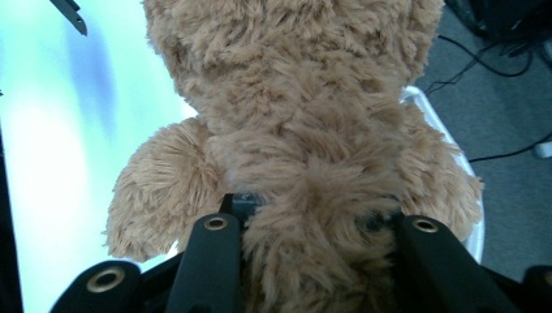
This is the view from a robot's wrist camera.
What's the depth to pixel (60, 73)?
Roughly 0.389 meters
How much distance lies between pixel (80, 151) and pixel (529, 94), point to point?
Roughly 1.817 meters
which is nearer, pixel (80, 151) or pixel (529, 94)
Pixel (80, 151)
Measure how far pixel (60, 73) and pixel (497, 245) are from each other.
Roughly 1.575 meters
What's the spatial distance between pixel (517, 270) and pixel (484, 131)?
Roughly 0.615 meters
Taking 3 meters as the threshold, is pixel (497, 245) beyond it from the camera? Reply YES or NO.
NO
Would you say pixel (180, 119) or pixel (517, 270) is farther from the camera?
Pixel (517, 270)
